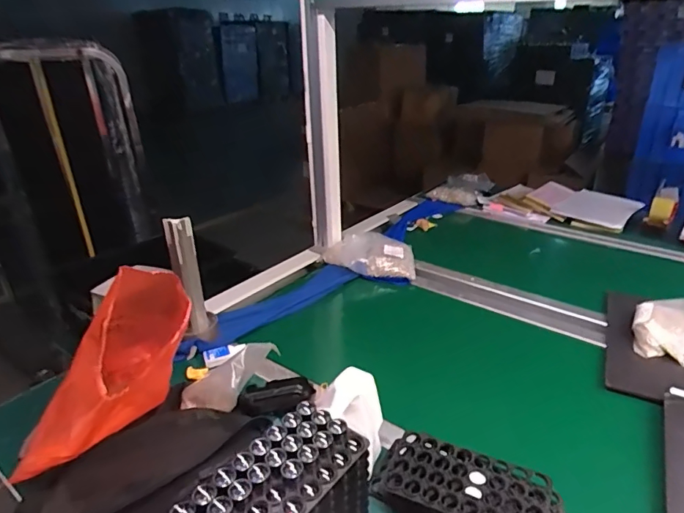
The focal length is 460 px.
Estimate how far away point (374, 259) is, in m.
1.188
